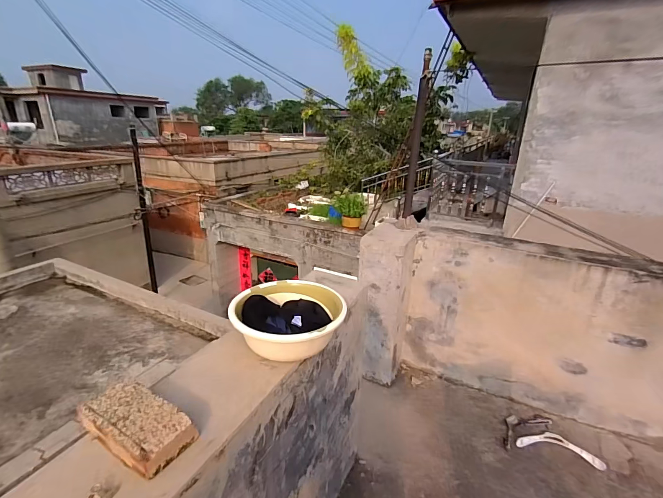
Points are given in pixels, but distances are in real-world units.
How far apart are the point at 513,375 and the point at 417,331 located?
0.616 metres

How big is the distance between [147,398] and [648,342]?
2.251 m

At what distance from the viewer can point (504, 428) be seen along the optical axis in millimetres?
1876

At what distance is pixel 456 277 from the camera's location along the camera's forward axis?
201.6cm

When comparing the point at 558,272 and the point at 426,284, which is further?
the point at 426,284

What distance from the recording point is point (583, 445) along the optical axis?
1916 mm

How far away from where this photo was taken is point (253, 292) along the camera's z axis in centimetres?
100.8

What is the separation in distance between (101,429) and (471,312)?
6.351 feet

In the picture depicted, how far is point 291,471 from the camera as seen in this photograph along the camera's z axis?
1.013 metres

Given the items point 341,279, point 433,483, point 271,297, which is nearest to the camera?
point 271,297

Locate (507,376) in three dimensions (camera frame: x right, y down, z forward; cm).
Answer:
(109.3, 79.5, 207.6)

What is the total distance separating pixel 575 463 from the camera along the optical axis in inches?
66.47

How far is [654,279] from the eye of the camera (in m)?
1.567

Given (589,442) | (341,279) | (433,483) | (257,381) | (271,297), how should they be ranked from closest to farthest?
(257,381)
(271,297)
(341,279)
(433,483)
(589,442)

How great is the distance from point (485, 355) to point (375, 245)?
102.1 centimetres

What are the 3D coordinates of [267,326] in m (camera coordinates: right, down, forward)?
(-0.182, 0.220, 0.947)

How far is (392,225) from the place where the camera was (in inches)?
84.50

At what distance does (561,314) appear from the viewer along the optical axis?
1.812 m

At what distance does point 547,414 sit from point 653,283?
3.136ft

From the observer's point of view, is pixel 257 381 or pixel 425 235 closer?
pixel 257 381

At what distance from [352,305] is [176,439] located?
0.736 metres

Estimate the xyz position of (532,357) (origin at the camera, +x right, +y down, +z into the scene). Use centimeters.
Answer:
(119.2, 64.9, 198.0)

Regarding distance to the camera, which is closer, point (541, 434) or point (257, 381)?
point (257, 381)
